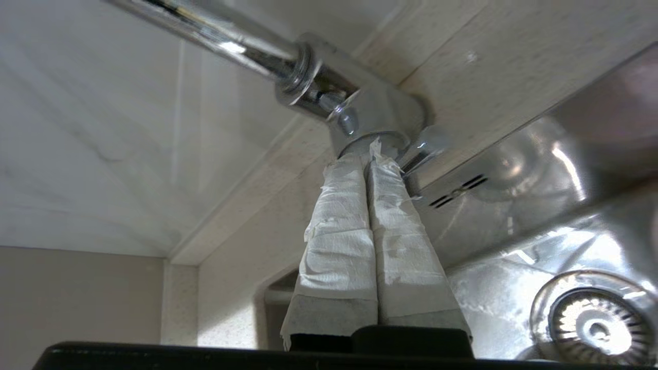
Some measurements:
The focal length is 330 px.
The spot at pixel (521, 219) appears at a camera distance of 34 cm.
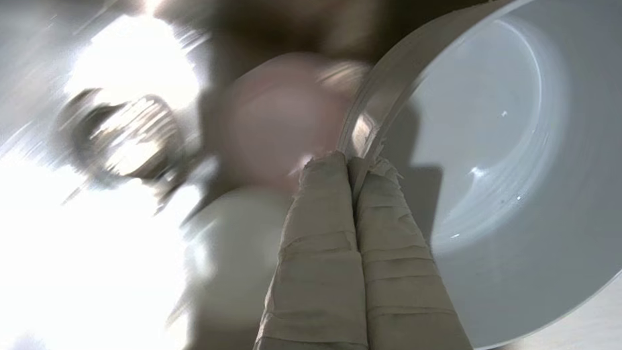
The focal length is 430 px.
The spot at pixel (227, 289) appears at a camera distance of 41 cm.
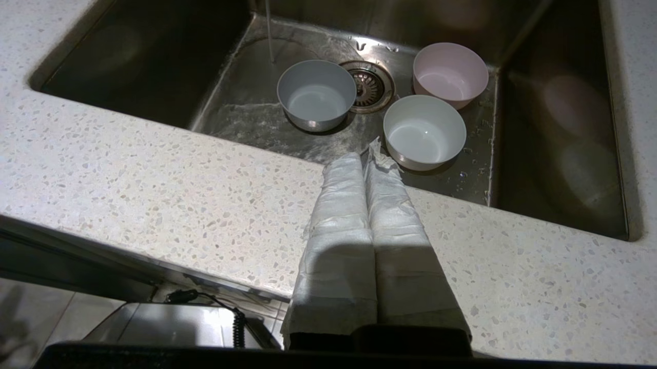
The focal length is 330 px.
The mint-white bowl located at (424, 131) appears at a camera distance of 52 cm.
